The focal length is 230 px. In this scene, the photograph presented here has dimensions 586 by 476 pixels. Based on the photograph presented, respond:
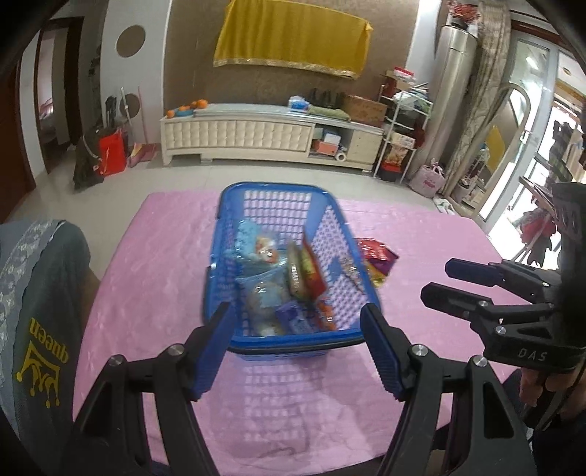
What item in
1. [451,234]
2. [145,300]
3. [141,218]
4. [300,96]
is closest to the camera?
[145,300]

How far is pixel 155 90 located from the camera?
1.239 m

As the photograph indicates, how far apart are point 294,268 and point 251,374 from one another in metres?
0.172

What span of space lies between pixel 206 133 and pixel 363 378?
1654 mm

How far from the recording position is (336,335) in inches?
7.45

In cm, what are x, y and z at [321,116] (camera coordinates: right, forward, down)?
(18.2, 145.3, -95.4)

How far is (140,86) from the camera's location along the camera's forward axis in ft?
3.792

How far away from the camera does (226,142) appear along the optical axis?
145.4cm

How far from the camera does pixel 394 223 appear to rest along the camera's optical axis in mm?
574

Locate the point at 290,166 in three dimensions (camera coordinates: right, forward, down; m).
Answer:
(-0.044, 1.665, -0.614)

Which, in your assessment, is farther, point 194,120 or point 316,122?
point 316,122

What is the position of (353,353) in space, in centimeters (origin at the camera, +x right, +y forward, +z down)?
(8.6, 30.4, 16.2)

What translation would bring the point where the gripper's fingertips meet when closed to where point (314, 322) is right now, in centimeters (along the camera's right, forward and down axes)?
(2.5, 17.0, 7.2)

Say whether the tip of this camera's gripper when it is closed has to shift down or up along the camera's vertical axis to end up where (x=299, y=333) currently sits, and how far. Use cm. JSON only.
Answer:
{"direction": "down", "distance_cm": 8.1}

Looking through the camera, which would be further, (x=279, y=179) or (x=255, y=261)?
(x=279, y=179)

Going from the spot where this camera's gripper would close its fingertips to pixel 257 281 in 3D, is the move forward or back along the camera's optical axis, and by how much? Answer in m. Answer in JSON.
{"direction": "forward", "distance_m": 0.176}

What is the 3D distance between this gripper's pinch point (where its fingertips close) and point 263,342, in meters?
0.071

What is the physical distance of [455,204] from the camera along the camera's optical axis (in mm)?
1759

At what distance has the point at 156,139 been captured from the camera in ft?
5.131

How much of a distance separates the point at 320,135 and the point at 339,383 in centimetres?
168.7

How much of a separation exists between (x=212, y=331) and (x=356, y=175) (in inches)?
73.29

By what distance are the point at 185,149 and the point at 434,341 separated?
177.5 cm

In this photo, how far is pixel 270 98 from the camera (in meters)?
1.563

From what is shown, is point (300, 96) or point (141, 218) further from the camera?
point (300, 96)

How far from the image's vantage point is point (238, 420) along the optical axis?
210mm

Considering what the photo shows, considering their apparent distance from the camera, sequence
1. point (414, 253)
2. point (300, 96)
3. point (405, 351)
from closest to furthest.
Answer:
point (405, 351)
point (414, 253)
point (300, 96)

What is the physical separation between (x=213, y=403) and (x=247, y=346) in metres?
0.142
